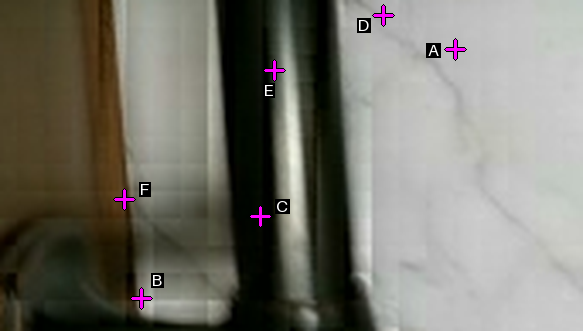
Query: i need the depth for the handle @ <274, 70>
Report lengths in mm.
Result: 172 mm
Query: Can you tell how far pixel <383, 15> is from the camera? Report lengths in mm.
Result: 252 mm
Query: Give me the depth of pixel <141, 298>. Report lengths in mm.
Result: 264 mm
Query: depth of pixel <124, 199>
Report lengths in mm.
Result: 253 mm
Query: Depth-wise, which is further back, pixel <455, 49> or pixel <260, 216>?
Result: pixel <455, 49>
